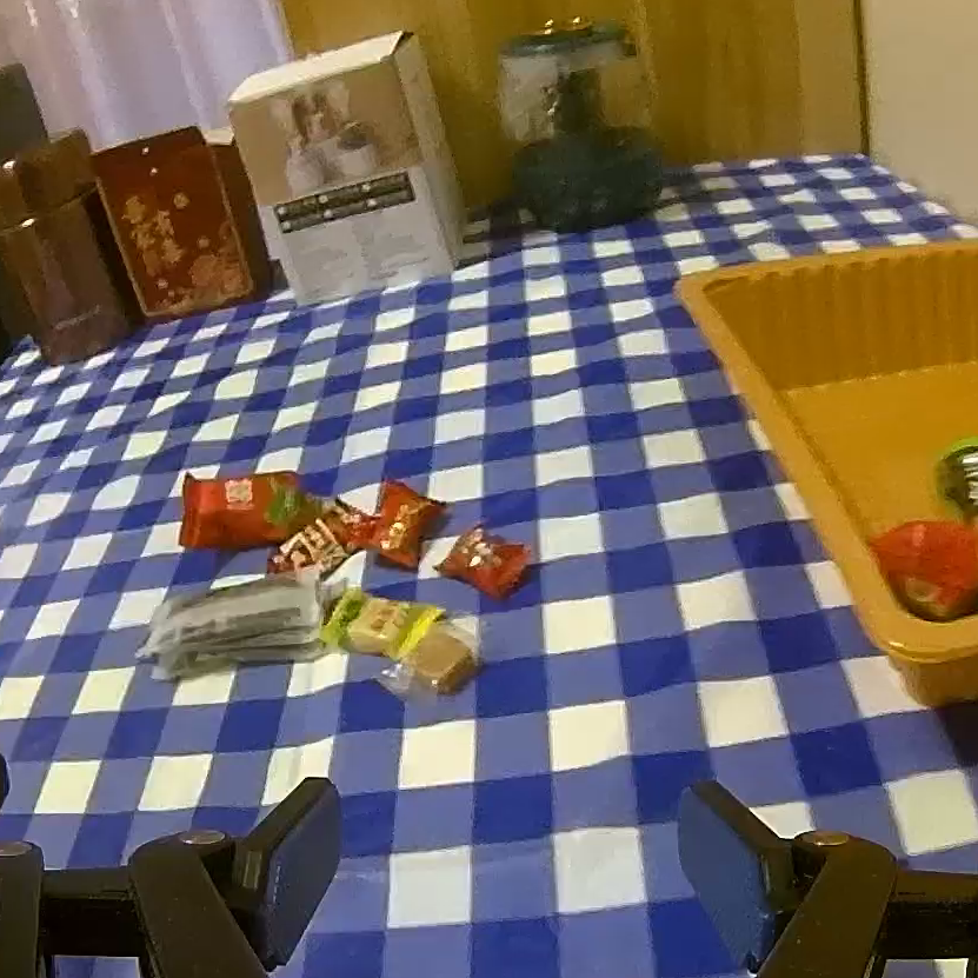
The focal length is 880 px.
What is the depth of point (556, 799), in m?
0.292
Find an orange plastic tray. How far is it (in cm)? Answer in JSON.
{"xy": [875, 358], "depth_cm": 43.7}
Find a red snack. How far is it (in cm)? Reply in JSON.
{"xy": [483, 560], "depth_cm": 37.2}
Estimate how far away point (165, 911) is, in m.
0.077
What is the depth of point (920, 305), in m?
0.423
